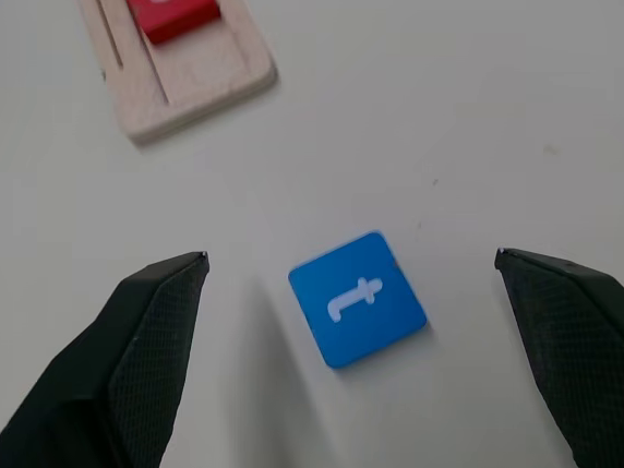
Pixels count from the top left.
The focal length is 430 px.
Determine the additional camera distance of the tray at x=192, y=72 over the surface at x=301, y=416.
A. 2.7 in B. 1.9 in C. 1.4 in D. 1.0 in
B
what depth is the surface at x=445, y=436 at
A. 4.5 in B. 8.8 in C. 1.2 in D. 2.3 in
A
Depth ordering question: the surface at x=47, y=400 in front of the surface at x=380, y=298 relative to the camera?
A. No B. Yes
B
